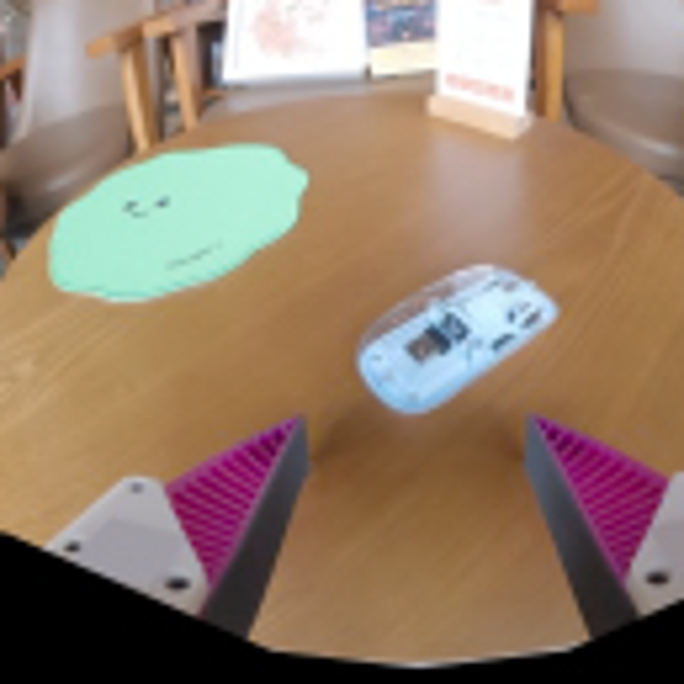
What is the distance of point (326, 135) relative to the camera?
42.7 centimetres

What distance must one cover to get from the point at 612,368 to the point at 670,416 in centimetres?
4.4

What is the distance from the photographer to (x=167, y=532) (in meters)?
0.095

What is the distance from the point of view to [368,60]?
0.791 m

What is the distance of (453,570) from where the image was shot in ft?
0.572

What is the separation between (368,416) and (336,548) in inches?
2.74

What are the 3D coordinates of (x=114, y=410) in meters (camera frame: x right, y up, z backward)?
(-0.134, -0.046, -0.245)

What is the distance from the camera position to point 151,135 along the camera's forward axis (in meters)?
0.802

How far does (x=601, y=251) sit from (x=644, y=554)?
0.844 ft

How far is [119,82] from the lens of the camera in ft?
3.043

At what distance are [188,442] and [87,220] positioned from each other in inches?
10.64

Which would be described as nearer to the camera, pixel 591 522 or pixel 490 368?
pixel 591 522

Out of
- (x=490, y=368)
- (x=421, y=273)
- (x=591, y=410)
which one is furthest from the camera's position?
(x=421, y=273)

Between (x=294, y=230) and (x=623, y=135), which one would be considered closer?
(x=294, y=230)

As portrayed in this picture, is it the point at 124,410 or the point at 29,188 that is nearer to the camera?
the point at 124,410

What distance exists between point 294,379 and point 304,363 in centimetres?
1.2

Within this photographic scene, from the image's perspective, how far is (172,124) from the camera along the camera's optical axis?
1.094m

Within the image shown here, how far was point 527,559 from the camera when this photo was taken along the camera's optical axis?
0.170 m

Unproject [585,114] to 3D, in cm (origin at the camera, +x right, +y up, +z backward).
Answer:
(41.1, 37.8, -64.0)

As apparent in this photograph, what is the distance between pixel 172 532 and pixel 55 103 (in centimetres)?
129.4

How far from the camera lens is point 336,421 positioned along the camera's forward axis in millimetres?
229

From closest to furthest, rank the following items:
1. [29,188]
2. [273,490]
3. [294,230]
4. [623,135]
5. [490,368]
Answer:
[273,490] < [490,368] < [294,230] < [623,135] < [29,188]

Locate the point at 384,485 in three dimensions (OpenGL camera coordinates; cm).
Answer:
(1.7, -6.6, -20.5)
